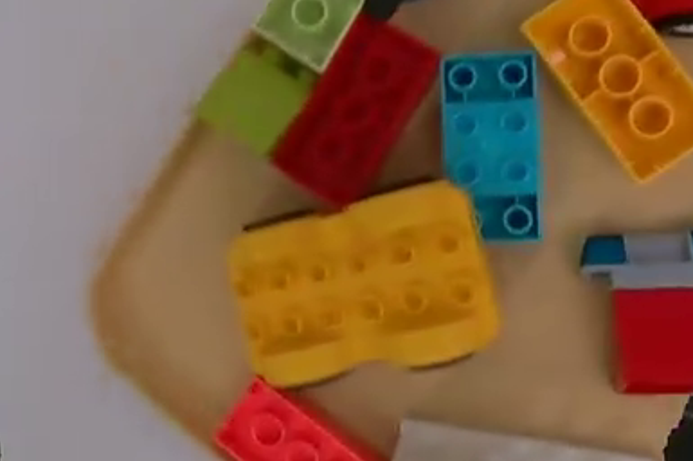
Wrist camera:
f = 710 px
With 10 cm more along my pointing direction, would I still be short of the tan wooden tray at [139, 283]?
Yes
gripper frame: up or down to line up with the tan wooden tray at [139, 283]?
Down
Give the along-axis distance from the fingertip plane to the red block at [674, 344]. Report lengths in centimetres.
~10.2 cm
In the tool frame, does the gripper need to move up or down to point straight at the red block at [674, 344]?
Down
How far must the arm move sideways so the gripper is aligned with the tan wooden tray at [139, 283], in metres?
Left: 0.078 m
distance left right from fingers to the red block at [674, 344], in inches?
Right: 4.2 in
